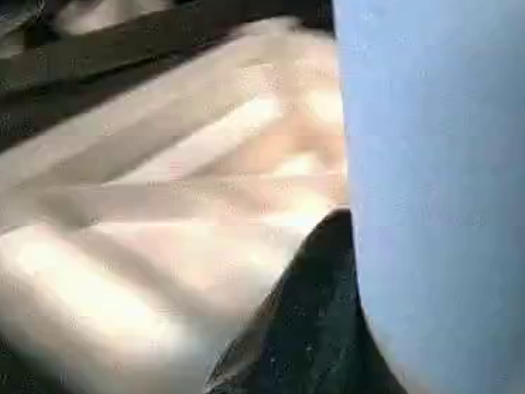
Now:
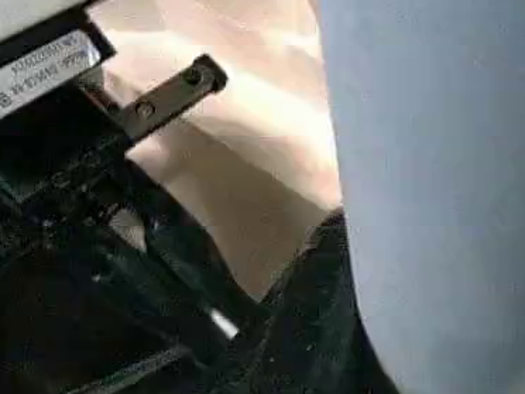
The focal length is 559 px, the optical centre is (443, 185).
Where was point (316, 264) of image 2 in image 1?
on the gripper
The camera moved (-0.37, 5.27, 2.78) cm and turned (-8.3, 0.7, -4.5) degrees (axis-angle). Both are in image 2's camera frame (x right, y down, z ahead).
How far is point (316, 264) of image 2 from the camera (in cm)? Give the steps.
In image 1: it moves with the camera, so can't triangulate
Depth ≈ 7.5 cm
